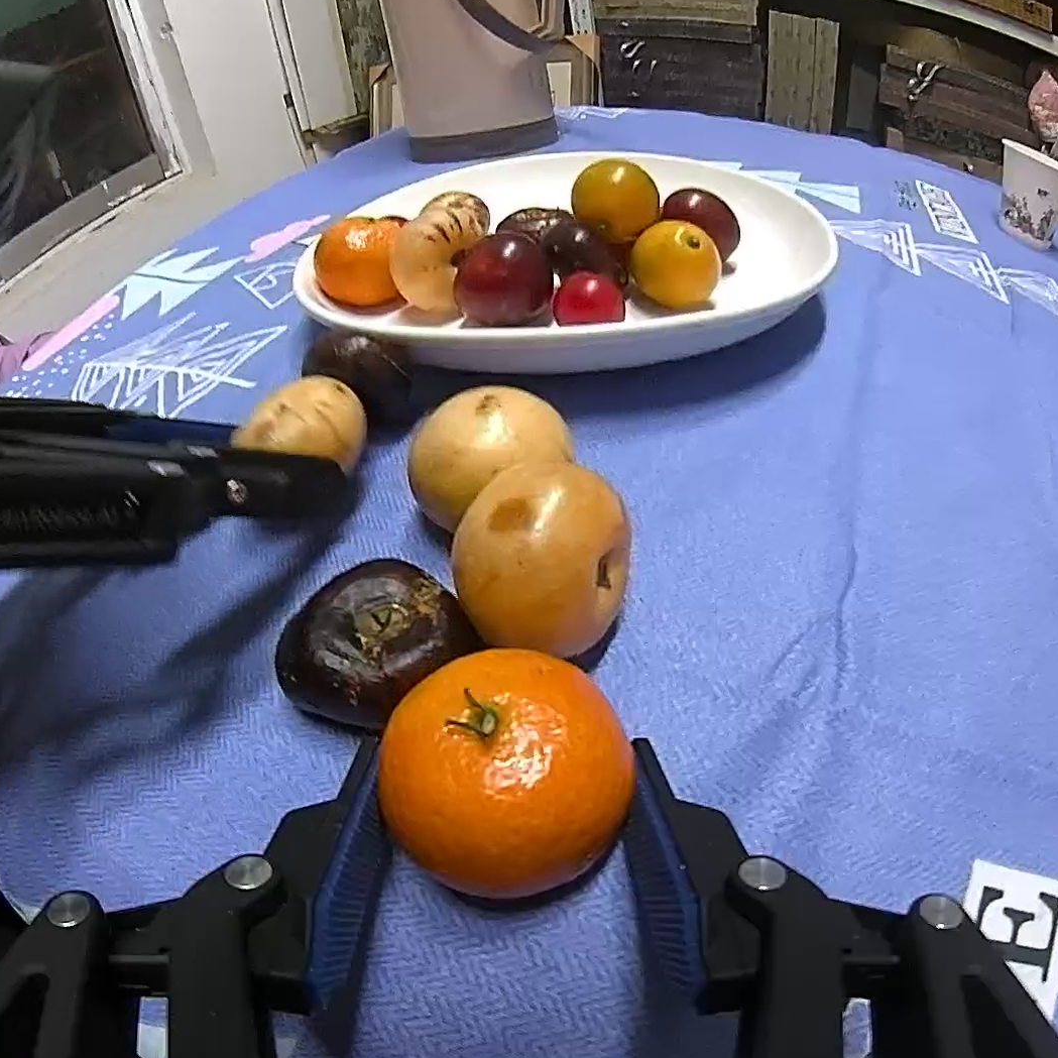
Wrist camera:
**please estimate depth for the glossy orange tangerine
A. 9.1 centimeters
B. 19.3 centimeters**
A. 9.1 centimeters

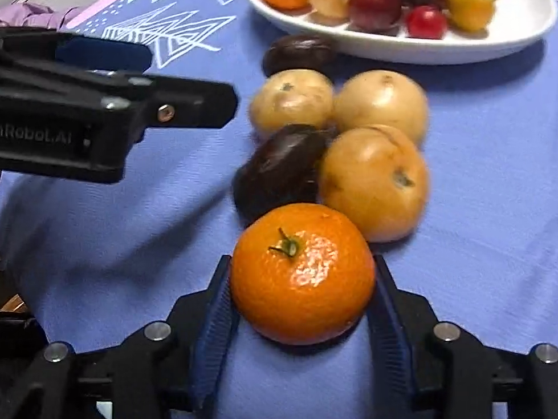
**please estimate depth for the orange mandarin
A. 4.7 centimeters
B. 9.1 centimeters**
B. 9.1 centimeters

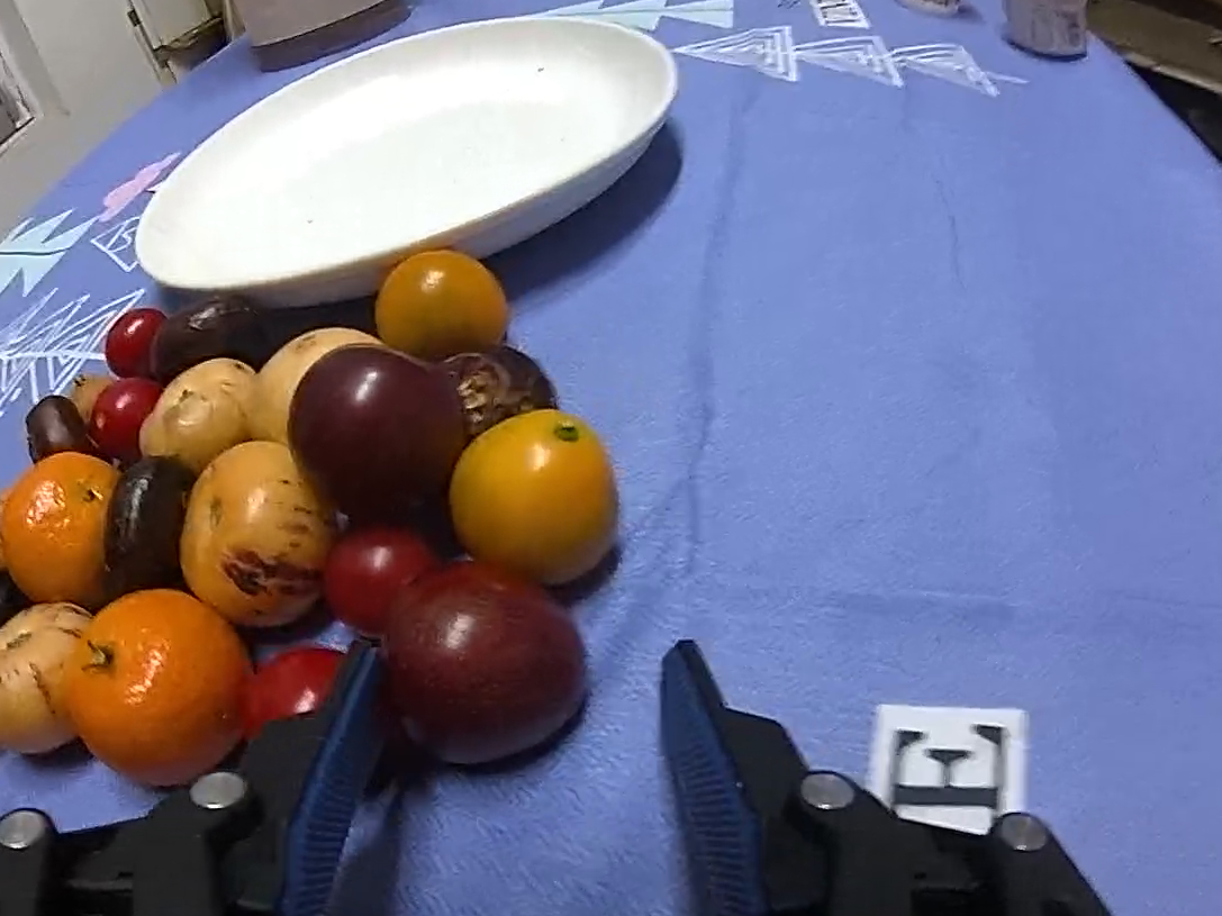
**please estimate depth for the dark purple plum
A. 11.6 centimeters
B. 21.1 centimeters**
A. 11.6 centimeters

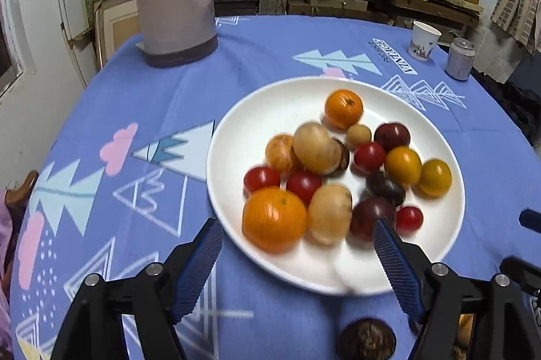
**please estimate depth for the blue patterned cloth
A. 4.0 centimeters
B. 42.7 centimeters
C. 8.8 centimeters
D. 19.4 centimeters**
B. 42.7 centimeters

